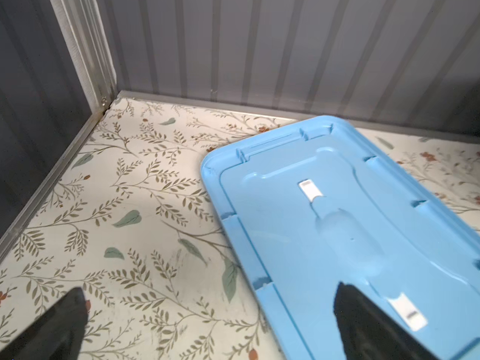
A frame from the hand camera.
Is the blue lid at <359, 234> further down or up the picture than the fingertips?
Up
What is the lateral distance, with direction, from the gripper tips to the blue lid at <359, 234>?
6.5 inches right
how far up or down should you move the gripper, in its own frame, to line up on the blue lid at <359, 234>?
4.4 inches down
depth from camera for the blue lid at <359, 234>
Approximately 11.1 inches
